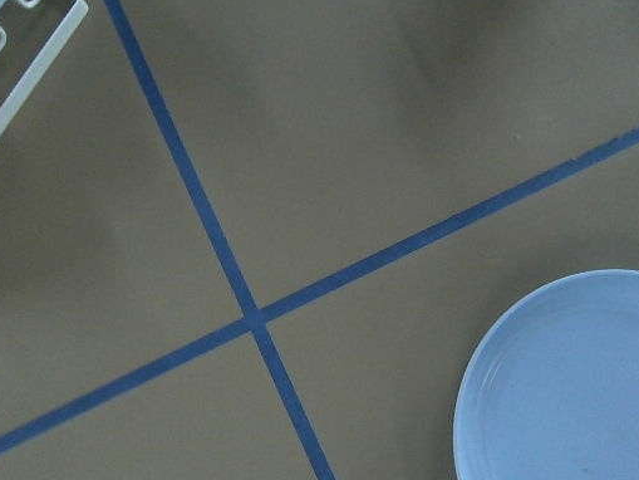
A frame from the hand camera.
Question: Tell me the distance from the camera to the spot at <618, 58>. Answer in cm.
Answer: 41.1 centimetres

Question: Quick sanity check: the spot at <546, 412> more than 20 centimetres out from the camera? True or false?
Answer: true

Question: Does the camera see the spot at <534, 52> from a shorter distance than the spot at <481, 409>? True or false?
Answer: false

Question: What's the straight distance from the spot at <481, 409> over to the spot at <546, 412>? Answer in cm.
Answer: 4.1 centimetres

Question: How far off is the spot at <422, 420> from whoever took this picture? Answer in cm.
Answer: 36.6 centimetres

Question: Find the distance between the spot at <320, 117> and the camera. Answer in cm.
Answer: 41.2 centimetres

Question: Range to the spot at <252, 229>? Answer in cm.
Answer: 39.7 centimetres

Question: In the actual world, the spot at <422, 420> is how far from the spot at <252, 229>? Answer in cm.
Answer: 16.7 centimetres

